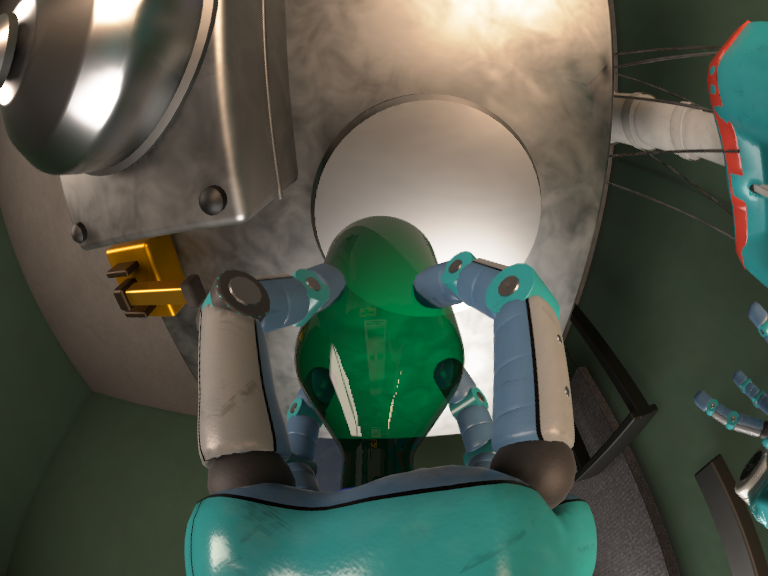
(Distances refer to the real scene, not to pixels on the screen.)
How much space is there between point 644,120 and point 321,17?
2.190 ft

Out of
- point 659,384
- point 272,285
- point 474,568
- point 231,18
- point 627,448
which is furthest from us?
point 627,448

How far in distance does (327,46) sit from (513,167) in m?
0.278

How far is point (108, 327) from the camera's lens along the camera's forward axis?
1.670 meters

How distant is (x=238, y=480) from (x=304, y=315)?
5.5cm

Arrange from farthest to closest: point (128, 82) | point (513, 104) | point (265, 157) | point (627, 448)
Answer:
point (627, 448) > point (513, 104) > point (265, 157) > point (128, 82)

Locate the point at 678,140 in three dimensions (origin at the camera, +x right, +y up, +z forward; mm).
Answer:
(578, 290, 334)

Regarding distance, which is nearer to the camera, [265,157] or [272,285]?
[272,285]

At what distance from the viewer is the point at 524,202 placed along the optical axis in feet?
1.127

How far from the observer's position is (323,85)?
317 mm

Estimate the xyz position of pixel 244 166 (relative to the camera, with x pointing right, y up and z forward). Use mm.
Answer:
(-113, 98, 211)

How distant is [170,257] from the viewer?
41.4cm

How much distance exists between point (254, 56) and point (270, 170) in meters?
0.117

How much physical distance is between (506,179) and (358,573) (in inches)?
14.94

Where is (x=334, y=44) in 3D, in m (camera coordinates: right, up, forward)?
(-0.062, 0.305, 0.287)

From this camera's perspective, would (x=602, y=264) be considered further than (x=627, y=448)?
Yes

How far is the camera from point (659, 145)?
1.341ft

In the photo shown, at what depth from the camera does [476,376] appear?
23.28 inches

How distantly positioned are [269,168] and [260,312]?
24.9cm

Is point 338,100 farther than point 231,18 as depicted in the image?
Yes

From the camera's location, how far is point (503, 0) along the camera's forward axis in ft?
0.797

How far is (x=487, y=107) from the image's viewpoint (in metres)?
0.330

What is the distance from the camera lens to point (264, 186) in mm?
255
